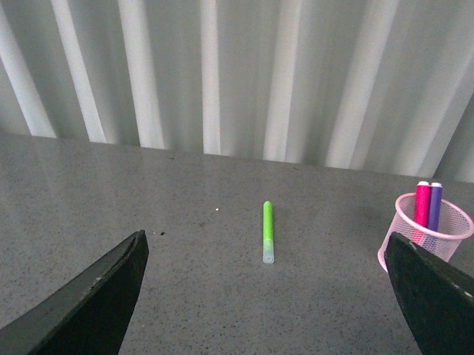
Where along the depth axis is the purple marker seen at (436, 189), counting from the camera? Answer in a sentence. Along the camera's viewing axis, the purple marker seen at (436, 189) is 37.3 centimeters out.
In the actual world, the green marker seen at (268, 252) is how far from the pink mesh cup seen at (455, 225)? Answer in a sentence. The actual distance between the green marker seen at (268, 252) and the pink mesh cup seen at (455, 225) is close to 25.2 centimeters.
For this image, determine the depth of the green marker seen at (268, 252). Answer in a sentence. From the look of it, the green marker seen at (268, 252) is 42.9 centimeters from the camera.
